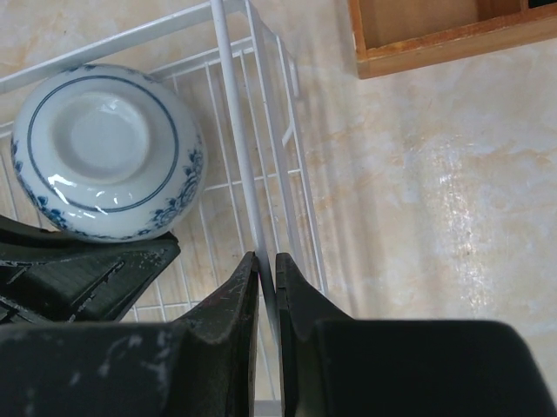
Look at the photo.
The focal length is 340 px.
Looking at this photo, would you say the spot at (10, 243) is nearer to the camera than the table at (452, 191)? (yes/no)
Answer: Yes
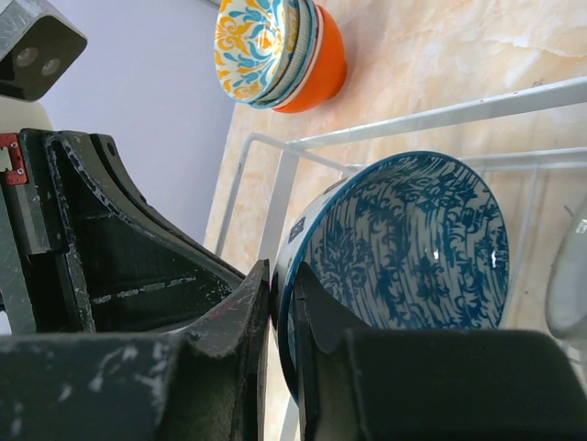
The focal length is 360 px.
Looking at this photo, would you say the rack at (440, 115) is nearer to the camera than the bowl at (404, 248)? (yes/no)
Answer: Yes
